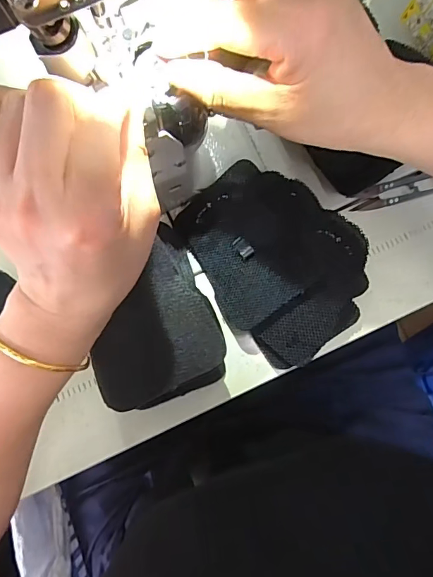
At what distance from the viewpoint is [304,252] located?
0.361 metres

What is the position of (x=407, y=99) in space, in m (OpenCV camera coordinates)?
(0.094, -0.093, 0.209)

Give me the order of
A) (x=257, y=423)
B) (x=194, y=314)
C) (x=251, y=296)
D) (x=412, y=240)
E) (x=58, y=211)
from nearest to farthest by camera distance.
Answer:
(x=58, y=211), (x=194, y=314), (x=251, y=296), (x=412, y=240), (x=257, y=423)

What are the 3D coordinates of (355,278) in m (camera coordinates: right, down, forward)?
(0.120, -0.008, 0.368)

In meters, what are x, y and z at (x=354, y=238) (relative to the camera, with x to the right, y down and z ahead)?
(0.119, -0.043, 0.367)

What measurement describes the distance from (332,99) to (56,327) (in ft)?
0.579

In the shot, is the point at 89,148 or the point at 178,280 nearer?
the point at 89,148

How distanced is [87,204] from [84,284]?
0.145ft

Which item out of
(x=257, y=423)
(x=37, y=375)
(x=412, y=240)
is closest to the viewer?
(x=37, y=375)

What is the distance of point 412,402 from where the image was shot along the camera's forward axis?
49.0cm

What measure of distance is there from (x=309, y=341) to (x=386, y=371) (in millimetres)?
190

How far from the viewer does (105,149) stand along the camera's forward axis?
0.576ft

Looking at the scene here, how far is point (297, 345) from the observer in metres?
0.353

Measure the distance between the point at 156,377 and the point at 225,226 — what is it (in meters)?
0.147

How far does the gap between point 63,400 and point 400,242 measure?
33.4 cm

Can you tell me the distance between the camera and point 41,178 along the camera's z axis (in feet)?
0.551

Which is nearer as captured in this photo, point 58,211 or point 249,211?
point 58,211

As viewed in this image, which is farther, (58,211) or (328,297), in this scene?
(328,297)

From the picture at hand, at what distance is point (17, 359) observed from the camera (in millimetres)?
221

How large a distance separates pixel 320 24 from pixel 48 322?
7.30 inches

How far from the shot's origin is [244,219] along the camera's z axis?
36.3 centimetres

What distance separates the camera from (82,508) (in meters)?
0.483

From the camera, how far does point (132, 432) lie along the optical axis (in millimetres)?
364
